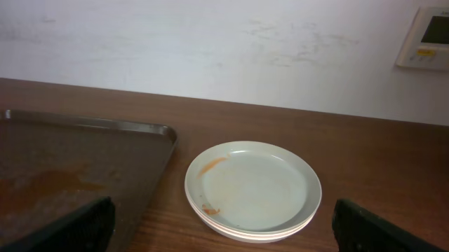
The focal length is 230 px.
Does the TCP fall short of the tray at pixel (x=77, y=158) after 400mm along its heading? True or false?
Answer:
false
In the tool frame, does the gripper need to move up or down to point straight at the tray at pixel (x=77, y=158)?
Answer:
down
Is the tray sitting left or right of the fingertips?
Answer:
left
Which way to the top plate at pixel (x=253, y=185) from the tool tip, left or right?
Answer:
right
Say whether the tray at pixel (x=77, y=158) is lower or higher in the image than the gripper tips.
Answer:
higher
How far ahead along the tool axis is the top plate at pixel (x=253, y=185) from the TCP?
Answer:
around 200mm
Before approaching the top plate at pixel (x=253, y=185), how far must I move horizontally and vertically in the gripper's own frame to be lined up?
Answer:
right 45mm, down 153mm
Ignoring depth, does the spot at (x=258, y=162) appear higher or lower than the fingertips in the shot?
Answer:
higher
